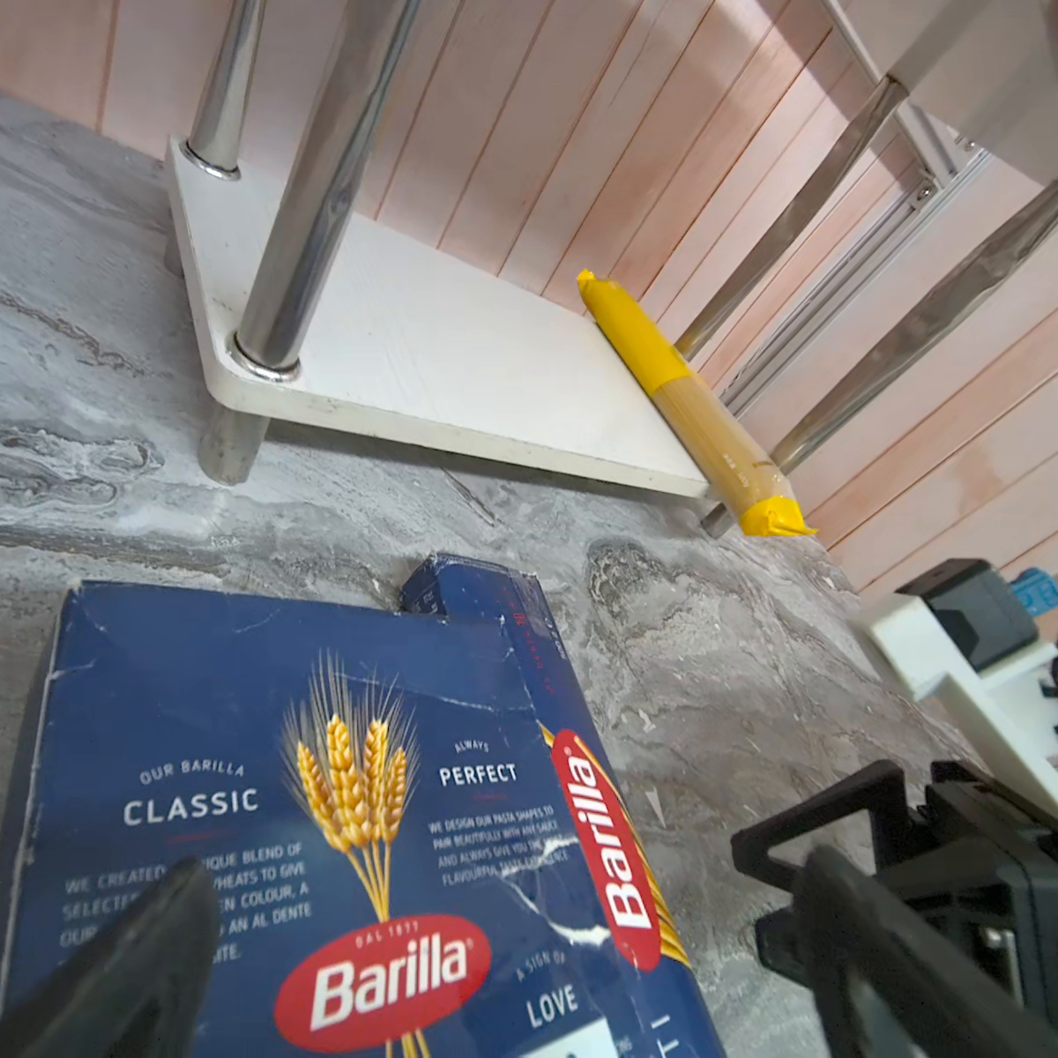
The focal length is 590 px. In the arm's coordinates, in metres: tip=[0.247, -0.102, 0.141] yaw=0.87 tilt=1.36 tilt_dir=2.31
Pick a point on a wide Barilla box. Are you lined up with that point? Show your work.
Wide Barilla box: at (319, 747)
Going straight down, the gripper lands at: (360, 991)
Gap right in the image ≈ -0.019 m
Gap up in the image ≈ 0.051 m
Image right, in the arm's axes = (cos(yaw), sin(yaw)) = (cos(0.87), sin(0.87)) = (0.645, 0.764)
Image up, in the arm's axes = (-sin(yaw), cos(yaw)) = (-0.764, 0.645)
Move = gap right * image right + gap up * image up = -0.019 * (0.645, 0.764) + 0.051 * (-0.764, 0.645) = (-0.051, 0.018) m
Goal = tip + move = (0.247, -0.102) + (-0.051, 0.018) = (0.196, -0.084) m
Distance to move = sqrt((-0.051)^2 + 0.018^2) = 0.054 m
Lined up (within 0.02 m)? 0.054 >= 0.02, so no
